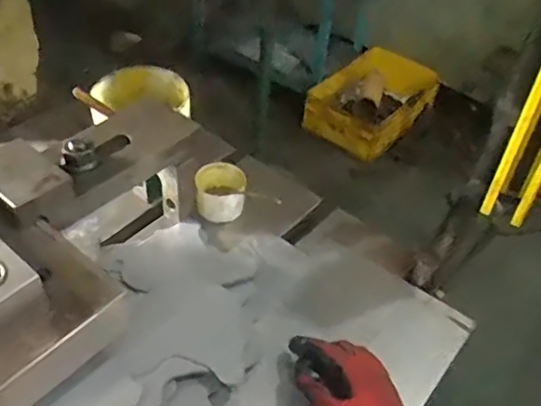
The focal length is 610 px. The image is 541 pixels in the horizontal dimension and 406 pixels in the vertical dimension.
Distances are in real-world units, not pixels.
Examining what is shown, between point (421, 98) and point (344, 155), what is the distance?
0.42 metres

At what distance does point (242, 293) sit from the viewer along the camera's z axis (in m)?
0.71

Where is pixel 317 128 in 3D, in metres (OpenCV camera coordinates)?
(0.179, -0.290, 2.394)

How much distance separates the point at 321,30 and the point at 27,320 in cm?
208.2

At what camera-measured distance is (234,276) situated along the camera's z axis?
0.73 metres

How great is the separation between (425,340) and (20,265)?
16.89 inches

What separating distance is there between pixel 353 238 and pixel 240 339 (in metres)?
0.21

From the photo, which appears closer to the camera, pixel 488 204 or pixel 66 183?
pixel 66 183

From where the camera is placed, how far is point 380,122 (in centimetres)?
231.0

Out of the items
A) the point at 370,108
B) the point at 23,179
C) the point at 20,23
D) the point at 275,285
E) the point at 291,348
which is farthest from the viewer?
the point at 370,108

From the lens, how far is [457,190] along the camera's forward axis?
91.85 inches

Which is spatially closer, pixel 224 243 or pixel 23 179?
pixel 23 179

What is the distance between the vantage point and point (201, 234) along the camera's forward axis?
2.549 ft

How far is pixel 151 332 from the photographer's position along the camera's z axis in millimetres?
613

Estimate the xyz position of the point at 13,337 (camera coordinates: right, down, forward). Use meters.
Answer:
(-0.206, 0.108, 0.475)

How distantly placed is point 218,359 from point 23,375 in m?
0.20

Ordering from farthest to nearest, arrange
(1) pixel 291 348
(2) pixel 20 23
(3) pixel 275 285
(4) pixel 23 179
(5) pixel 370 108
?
1. (5) pixel 370 108
2. (2) pixel 20 23
3. (3) pixel 275 285
4. (1) pixel 291 348
5. (4) pixel 23 179

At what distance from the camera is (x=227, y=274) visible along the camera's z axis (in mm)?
734

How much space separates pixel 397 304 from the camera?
684 mm

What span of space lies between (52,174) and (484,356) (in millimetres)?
1420

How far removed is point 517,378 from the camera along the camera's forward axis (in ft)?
5.39

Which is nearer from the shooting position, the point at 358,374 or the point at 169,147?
the point at 358,374

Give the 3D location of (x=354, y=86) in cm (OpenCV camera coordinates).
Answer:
(32.2, -45.4, 238.1)
